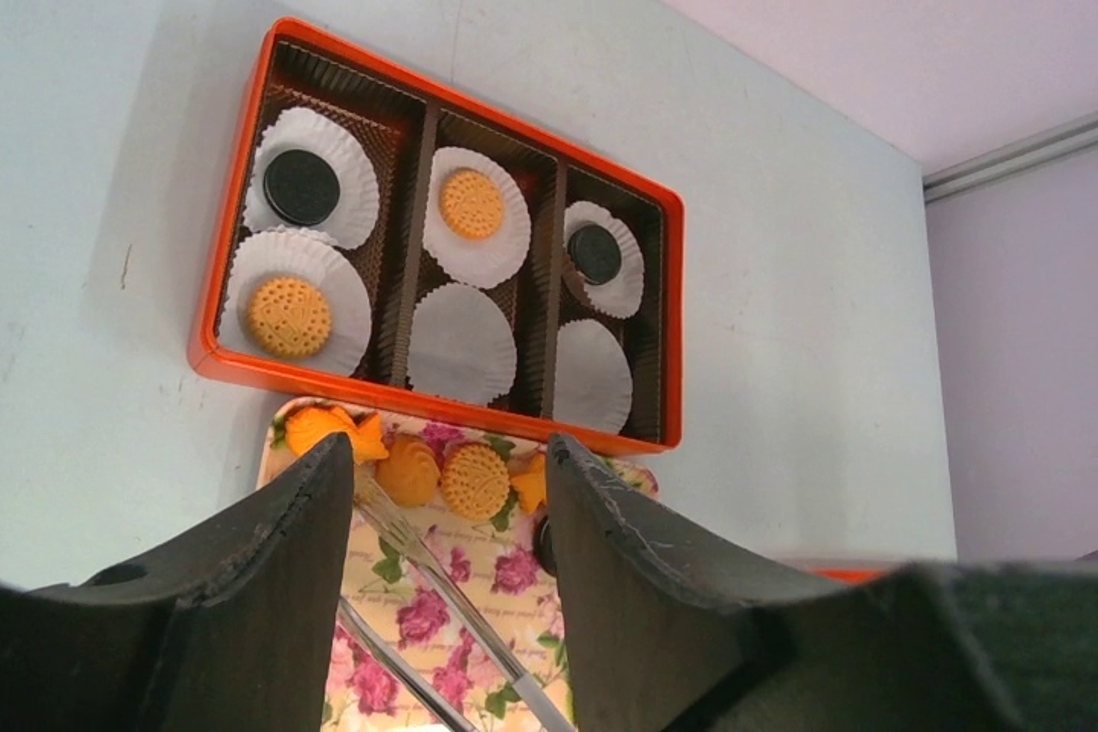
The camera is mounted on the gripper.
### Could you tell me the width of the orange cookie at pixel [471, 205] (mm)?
roughly 49 millimetres

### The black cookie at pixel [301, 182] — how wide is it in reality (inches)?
roughly 1.8 inches

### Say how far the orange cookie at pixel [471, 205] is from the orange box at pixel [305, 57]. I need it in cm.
roughly 14.0 centimetres

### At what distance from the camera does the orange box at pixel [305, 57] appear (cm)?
roughly 38.3 centimetres

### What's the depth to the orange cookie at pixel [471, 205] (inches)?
roughly 17.8 inches

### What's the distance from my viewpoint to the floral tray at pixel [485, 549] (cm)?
roughly 42.4 centimetres

